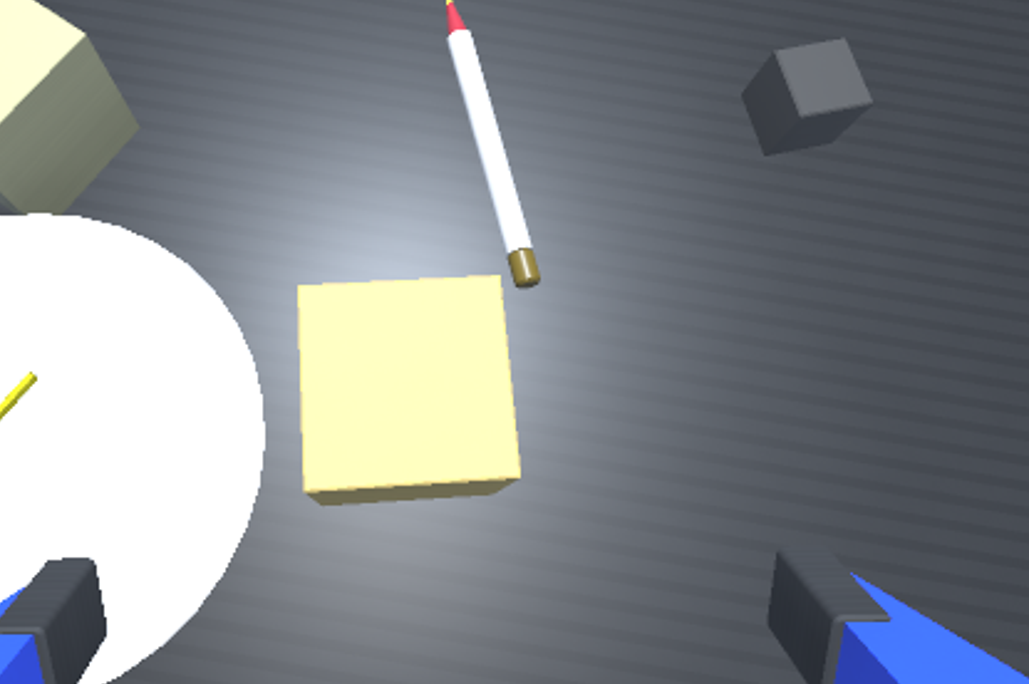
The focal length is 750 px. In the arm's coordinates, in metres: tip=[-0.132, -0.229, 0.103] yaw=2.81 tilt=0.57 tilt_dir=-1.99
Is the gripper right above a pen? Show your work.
Pen: pixel (492, 152)
Spot straight below the gripper: (411, 574)
Offset right in the picture: about 0.031 m
Offset up in the picture: about 0.147 m
Picture right, in the arm's axes = (cos(yaw), sin(yaw)) = (cos(2.81), sin(2.81)) = (-0.946, 0.326)
Picture up, in the arm's axes = (-sin(yaw), cos(yaw)) = (-0.326, -0.946)
Move = offset right * picture right + offset up * picture up = 0.031 * (-0.946, 0.326) + 0.147 * (-0.326, -0.946) = (-0.077, -0.129) m
Goal = tip + move = (-0.132, -0.229) + (-0.077, -0.129) = (-0.209, -0.358) m
Length of the move = sqrt((-0.077)^2 + (-0.129)^2) = 0.150 m
Lined up (within 0.02 m)? 0.150 >= 0.02, so no
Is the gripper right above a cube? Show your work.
Cube: pixel (405, 390)
Spot straight below the gripper: (411, 574)
Offset right in the picture: about -0.002 m
Offset up in the picture: about 0.048 m
Picture right, in the arm's axes = (cos(yaw), sin(yaw)) = (cos(2.81), sin(2.81)) = (-0.946, 0.326)
Picture up, in the arm's axes = (-sin(yaw), cos(yaw)) = (-0.326, -0.946)
Move = offset right * picture right + offset up * picture up = -0.002 * (-0.946, 0.326) + 0.048 * (-0.326, -0.946) = (-0.014, -0.046) m
Goal = tip + move = (-0.132, -0.229) + (-0.014, -0.046) = (-0.146, -0.275) m
Length of the move = sqrt((-0.014)^2 + (-0.046)^2) = 0.048 m
Lined up (within 0.02 m)? 0.048 >= 0.02, so no
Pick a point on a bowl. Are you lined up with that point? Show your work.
Bowl: pixel (55, 472)
Spot straight below the gripper: (411, 574)
Offset right in the picture: about -0.114 m
Offset up in the picture: about 0.034 m
Picture right, in the arm's axes = (cos(yaw), sin(yaw)) = (cos(2.81), sin(2.81)) = (-0.946, 0.326)
Picture up, in the arm's axes = (-sin(yaw), cos(yaw)) = (-0.326, -0.946)
Move = offset right * picture right + offset up * picture up = -0.114 * (-0.946, 0.326) + 0.034 * (-0.326, -0.946) = (0.097, -0.069) m
Goal = tip + move = (-0.132, -0.229) + (0.097, -0.069) = (-0.035, -0.298) m
Length of the move = sqrt(0.097^2 + (-0.069)^2) = 0.119 m
Lined up (within 0.02 m)? 0.119 >= 0.02, so no
